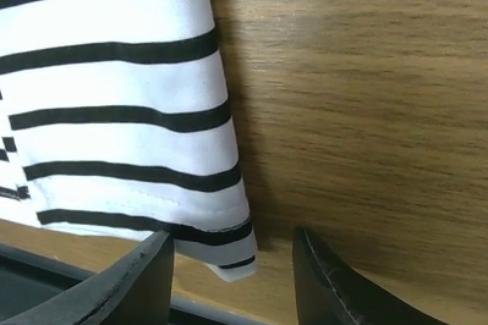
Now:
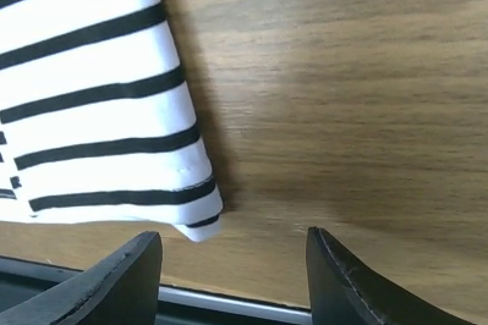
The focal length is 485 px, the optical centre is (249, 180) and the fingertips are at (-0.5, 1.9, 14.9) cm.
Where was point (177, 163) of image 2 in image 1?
[214, 202]
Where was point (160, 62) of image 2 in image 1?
[204, 95]
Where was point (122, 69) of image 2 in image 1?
[159, 92]
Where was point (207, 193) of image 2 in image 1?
[243, 236]
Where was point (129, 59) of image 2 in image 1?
[167, 84]
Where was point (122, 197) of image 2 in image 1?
[146, 224]
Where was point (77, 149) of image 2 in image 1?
[96, 166]
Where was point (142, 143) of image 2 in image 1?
[174, 175]
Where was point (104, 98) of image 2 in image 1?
[133, 118]
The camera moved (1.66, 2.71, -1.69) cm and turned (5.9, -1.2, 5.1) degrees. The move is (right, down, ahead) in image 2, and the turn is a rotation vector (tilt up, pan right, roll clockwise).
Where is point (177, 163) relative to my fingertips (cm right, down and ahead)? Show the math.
Same point in image 1: (214, 202)
Lens distortion: small
Corrected for the turn = (214, 202) rotated by (-5.9, 1.2, -5.1) degrees = (228, 255)
Parallax in y = 255 - 163 = 92 px
Pixels from centre = 255 - 180 = 75 px
Depth = (focal length · move down - pixels from centre · move ahead) / parallax = (485 · 2.71 - 75 · (-1.69)) / 92 = (1314.35 - (-126.75)) / 92 = 1441.1 / 92 = 15.7 cm
Right of the camera = (x - centre x) · depth / focal length = (177 - 249) · 15.7 / 485 = -2.3 cm
Down from the camera = (y - centre y) · depth / focal length = (163 - 180) · 15.7 / 485 = -0.6 cm
Offset = (right, down, depth) - fingertips = (-2.3, -0.6, 15.7) - (-0.5, 1.9, 14.9) = (-1.8, -2.5, 0.8) cm
Is that point where the fingertips would close? no
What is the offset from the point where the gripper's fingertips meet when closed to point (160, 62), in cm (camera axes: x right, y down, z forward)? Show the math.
Same point in image 1: (204, 95)
Lens distortion: small
Corrected for the turn = (204, 95) rotated by (-5.9, 1.2, -5.1) degrees = (210, 150)
Parallax in y = 150 - 62 = 88 px
Pixels from centre = 150 - 180 = -30 px
Depth = (focal length · move down - pixels from centre · move ahead) / parallax = (485 · 2.71 - (-30) · (-1.69)) / 88 = (1314.35 - 50.7) / 88 = 1263.65 / 88 = 14.4 cm
Right of the camera = (x - centre x) · depth / focal length = (160 - 249) · 14.4 / 485 = -2.6 cm
Down from the camera = (y - centre y) · depth / focal length = (62 - 180) · 14.4 / 485 = -3.5 cm
Offset = (right, down, depth) - fingertips = (-2.6, -3.5, 14.4) - (-0.5, 1.9, 14.9) = (-2.1, -5.4, -0.5) cm
Is that point where the fingertips would close? no
